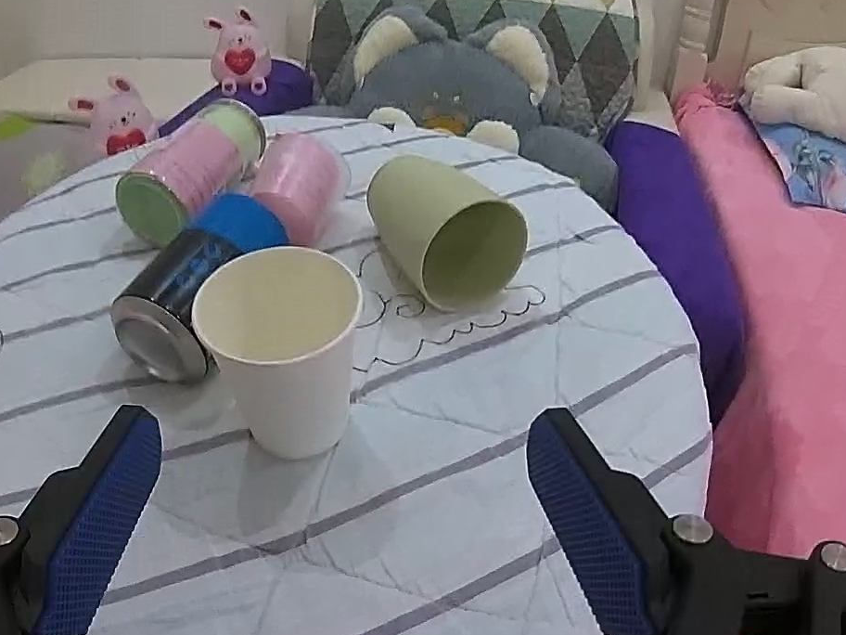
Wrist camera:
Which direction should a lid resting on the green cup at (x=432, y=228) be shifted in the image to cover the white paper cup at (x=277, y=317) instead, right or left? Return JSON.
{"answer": "left"}
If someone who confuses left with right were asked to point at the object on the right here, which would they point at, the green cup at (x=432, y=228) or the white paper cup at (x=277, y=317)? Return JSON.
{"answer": "the white paper cup"}
